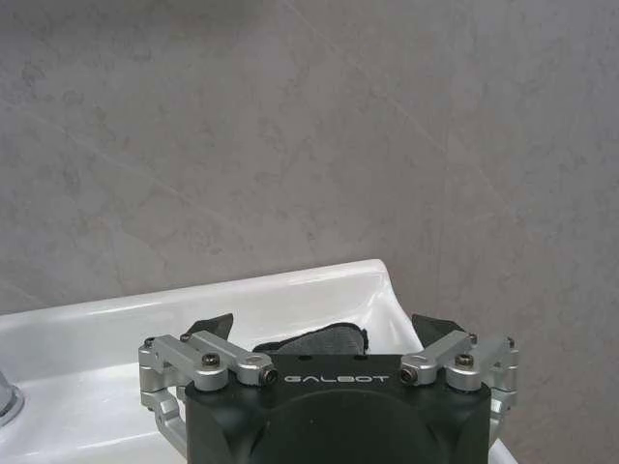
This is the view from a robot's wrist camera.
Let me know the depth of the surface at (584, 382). Its depth is about 23.7 inches.
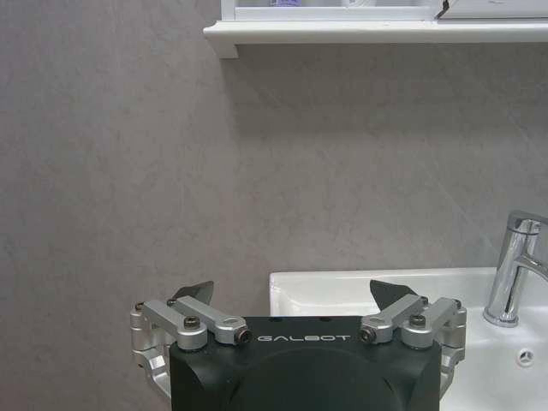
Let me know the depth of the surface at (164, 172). Its depth is about 22.7 inches.
